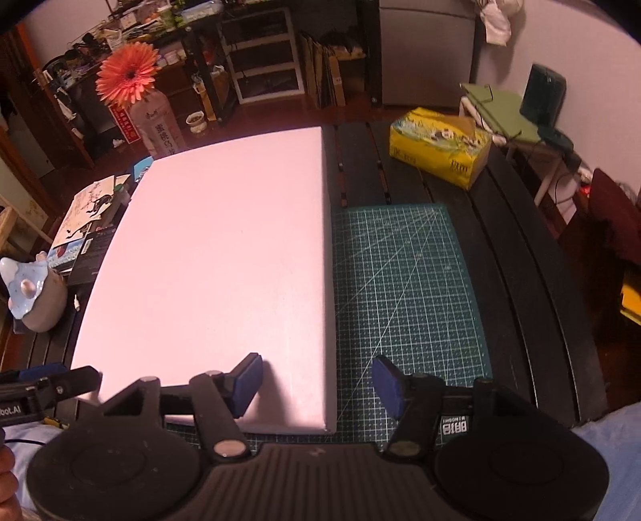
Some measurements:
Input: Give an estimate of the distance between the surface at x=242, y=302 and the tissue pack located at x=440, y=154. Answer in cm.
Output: 33.7
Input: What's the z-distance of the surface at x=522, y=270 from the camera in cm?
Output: 30.1
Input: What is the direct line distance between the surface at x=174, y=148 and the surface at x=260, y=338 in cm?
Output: 38.6
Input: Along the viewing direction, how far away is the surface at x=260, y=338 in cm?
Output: 17.5
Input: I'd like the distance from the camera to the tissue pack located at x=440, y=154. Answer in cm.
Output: 35.6
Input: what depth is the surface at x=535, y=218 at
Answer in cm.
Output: 33.6
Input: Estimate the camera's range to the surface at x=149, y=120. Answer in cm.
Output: 33.2
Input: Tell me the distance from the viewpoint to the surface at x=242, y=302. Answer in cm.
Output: 18.9
